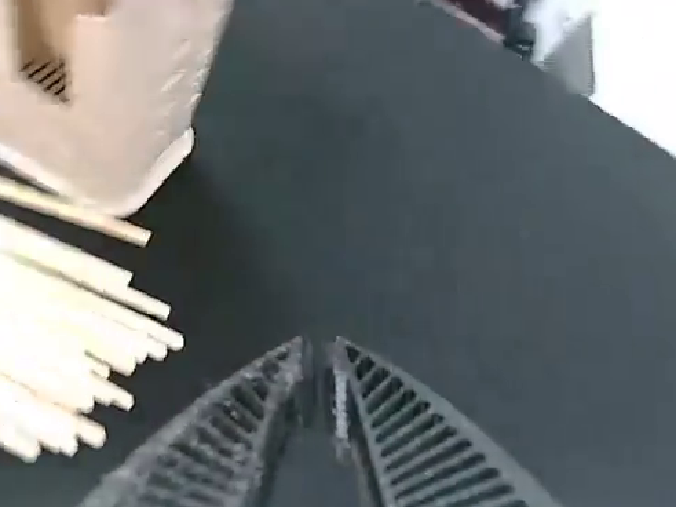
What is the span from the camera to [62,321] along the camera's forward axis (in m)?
0.242

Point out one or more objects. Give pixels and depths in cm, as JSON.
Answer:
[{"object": "basket", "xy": [106, 62], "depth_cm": 21.5}, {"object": "chopsticks", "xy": [22, 340], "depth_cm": 23.3}]

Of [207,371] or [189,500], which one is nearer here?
[189,500]

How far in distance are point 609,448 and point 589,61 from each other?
85.2 centimetres

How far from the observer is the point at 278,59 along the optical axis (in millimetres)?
357

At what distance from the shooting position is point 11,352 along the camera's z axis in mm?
230

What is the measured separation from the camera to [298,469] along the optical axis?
0.254 m

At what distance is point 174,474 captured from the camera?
93 mm

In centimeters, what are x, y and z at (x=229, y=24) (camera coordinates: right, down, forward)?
(-6.1, -12.8, 35.5)

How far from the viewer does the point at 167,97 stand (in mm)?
246

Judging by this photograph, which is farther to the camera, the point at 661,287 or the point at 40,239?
the point at 661,287

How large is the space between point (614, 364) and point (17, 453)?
0.296 metres

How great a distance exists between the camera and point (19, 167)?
26.7 centimetres

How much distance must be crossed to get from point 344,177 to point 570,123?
0.197m

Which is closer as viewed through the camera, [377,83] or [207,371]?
[207,371]

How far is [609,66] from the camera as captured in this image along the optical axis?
96.0cm

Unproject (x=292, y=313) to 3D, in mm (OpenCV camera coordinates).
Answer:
(-21, 27, 285)

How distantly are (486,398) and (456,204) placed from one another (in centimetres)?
11.3
